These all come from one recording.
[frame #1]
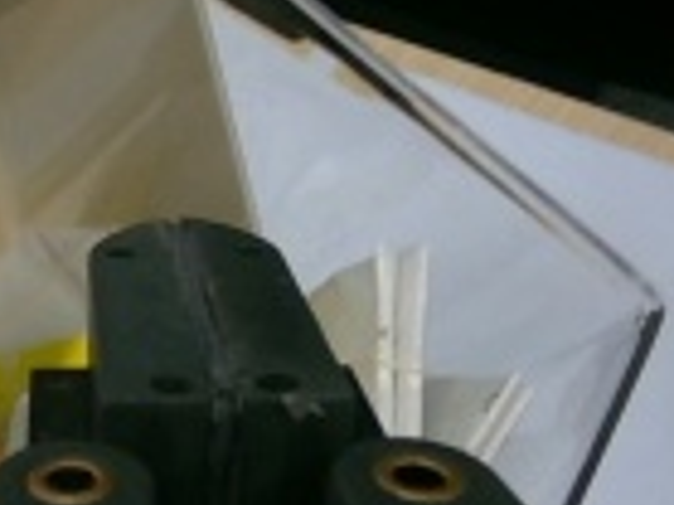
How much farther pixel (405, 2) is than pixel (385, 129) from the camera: 105.8 centimetres.
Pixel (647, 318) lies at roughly 16.2 centimetres from the camera.
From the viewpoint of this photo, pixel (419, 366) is 15.5 centimetres away.
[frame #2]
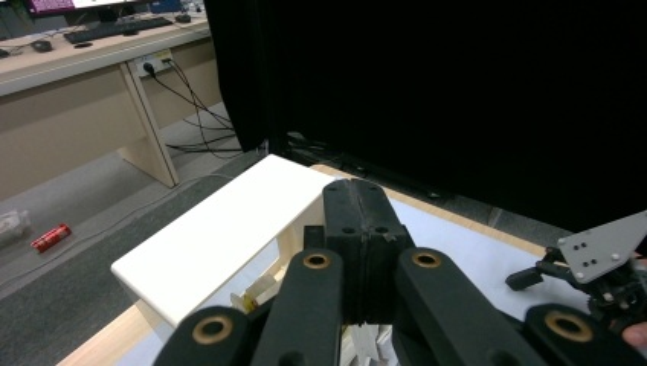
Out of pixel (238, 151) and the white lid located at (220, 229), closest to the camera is the white lid located at (220, 229).
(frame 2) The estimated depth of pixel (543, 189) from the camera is 101.0 centimetres.
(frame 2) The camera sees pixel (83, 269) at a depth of 131.3 centimetres.
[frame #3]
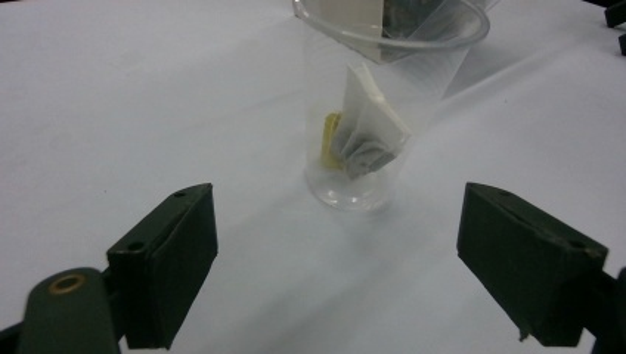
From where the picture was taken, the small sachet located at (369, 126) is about 12.3 centimetres away.
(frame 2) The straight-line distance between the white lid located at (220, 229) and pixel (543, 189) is 110.1 centimetres.
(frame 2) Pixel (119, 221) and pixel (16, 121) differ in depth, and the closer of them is pixel (16, 121).
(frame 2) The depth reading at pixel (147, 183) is 175.7 centimetres.
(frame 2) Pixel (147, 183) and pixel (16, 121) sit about 67.3 centimetres from each other.
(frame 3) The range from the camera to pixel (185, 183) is 17.3 centimetres.
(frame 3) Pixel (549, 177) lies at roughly 19.8 centimetres from the camera.
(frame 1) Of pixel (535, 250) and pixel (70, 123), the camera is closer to pixel (535, 250).
